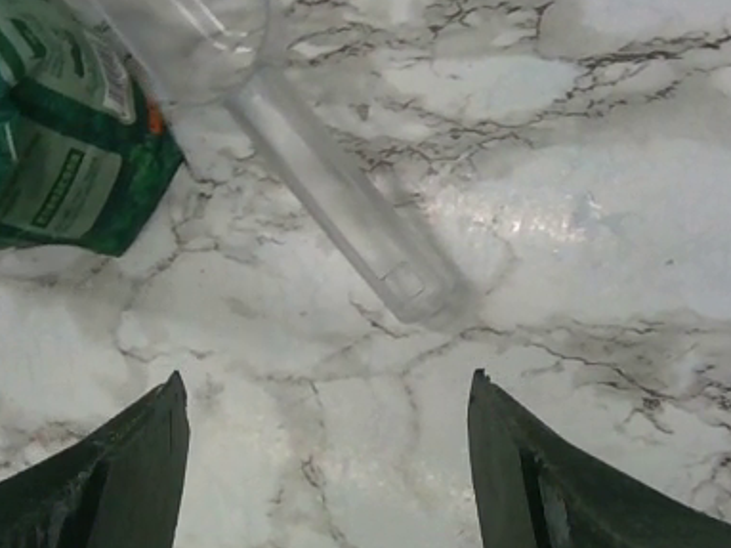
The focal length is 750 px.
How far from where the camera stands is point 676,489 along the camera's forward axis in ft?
0.835

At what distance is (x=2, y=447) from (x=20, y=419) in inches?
0.79

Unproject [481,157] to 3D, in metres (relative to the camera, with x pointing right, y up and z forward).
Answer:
(0.045, 0.045, 0.291)

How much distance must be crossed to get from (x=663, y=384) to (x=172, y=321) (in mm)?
212

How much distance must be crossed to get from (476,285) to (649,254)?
0.208 feet

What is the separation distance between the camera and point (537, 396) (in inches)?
10.86

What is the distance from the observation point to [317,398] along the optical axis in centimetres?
31.3

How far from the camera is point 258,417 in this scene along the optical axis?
32.4 cm

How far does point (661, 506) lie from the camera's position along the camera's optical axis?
85mm

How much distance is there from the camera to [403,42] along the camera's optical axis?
1.007ft

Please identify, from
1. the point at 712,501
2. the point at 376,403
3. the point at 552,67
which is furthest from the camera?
the point at 376,403

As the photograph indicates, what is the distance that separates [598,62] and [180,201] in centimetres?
19.1

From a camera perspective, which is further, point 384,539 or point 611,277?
point 384,539

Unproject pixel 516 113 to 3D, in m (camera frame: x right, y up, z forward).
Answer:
(0.057, 0.060, 0.286)

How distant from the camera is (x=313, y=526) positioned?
31.0 centimetres

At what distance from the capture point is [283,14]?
0.331 metres

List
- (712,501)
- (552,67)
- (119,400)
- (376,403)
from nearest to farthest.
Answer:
(712,501), (552,67), (376,403), (119,400)

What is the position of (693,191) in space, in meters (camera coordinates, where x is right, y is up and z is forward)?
(0.113, 0.028, 0.259)

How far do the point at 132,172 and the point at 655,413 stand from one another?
231 mm

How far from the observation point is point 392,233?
0.279m

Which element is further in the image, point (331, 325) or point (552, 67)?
point (331, 325)

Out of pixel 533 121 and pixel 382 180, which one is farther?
pixel 382 180

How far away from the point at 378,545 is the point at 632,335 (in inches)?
5.08
